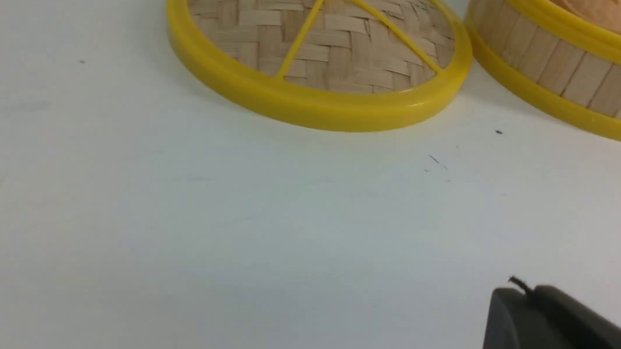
the lid seen at (317,103) to the basket seen at (578,83) straight line - 7.2 inches
estimated depth of the basket seen at (578,83) - 13.9 inches
the lid seen at (317,103)/the spot at (476,28) farther from lens - the spot at (476,28)
the spot at (476,28) distance from the spot at (577,265) - 8.5 inches
the spot at (29,217)/the spot at (79,81) closer to camera - the spot at (29,217)
Distance (the spot at (207,65), the spot at (163,92)) - 1.2 inches
